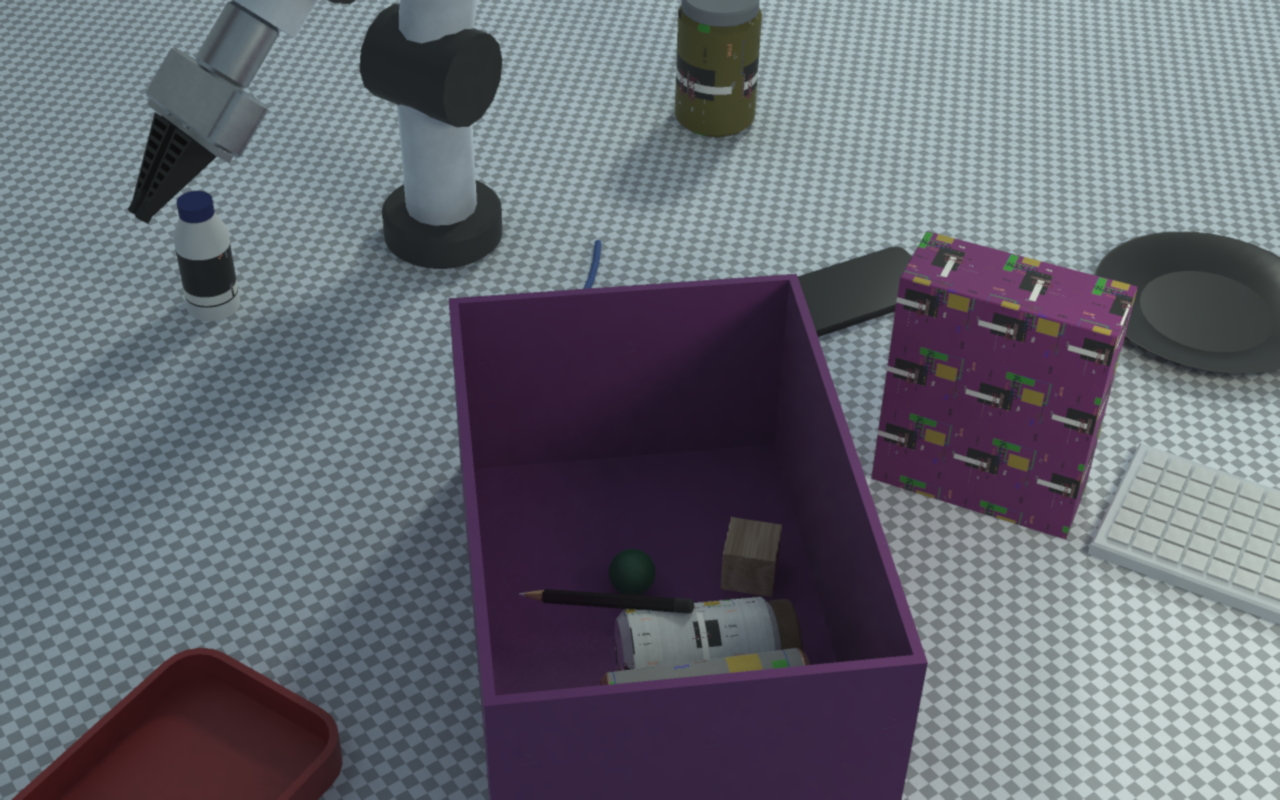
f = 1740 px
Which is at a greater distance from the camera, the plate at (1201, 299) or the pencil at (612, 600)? The plate
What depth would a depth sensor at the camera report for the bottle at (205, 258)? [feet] Approx. 4.8ft
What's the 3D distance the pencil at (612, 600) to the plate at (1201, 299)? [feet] Approx. 2.2ft
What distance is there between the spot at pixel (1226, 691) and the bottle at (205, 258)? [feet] Approx. 2.9ft
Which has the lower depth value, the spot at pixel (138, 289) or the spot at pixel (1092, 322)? The spot at pixel (1092, 322)
